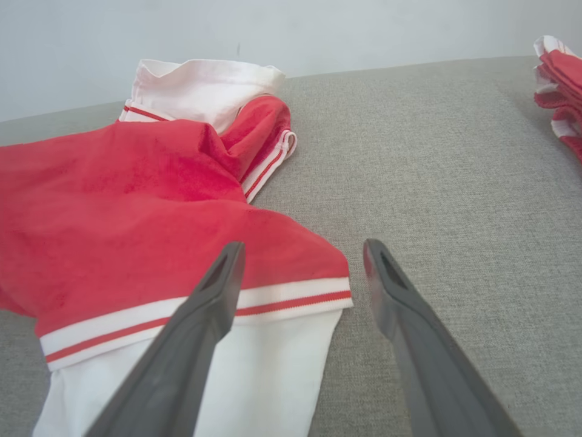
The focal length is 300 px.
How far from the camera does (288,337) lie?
0.14 metres

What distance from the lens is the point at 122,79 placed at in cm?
56.6

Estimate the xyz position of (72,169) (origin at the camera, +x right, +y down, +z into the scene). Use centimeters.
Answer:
(-15.9, -3.5, 22.8)

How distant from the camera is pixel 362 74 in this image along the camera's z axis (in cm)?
35.2

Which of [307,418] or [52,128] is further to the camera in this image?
[52,128]

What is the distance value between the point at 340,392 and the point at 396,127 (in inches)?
8.41

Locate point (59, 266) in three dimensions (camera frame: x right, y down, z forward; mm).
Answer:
(-129, 27, 170)

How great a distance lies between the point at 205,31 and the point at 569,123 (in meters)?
0.52

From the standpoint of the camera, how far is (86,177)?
0.718 feet

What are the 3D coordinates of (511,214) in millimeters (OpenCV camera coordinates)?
(140, -3, 176)

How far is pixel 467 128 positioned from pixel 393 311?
8.93 inches

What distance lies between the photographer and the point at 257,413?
127mm

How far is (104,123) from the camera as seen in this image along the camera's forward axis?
13.40 inches

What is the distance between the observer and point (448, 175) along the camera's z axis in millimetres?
205

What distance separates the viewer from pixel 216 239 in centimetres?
15.5

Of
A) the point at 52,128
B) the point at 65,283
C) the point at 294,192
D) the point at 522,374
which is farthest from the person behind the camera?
the point at 52,128

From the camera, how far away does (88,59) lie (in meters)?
0.55

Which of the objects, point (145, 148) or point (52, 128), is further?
point (52, 128)

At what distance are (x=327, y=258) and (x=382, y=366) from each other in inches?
2.30

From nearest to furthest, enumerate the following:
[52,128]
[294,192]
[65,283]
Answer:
[65,283], [294,192], [52,128]

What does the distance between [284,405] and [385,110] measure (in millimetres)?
257

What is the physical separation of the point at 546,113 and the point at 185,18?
20.30 inches

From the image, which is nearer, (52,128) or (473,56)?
(52,128)
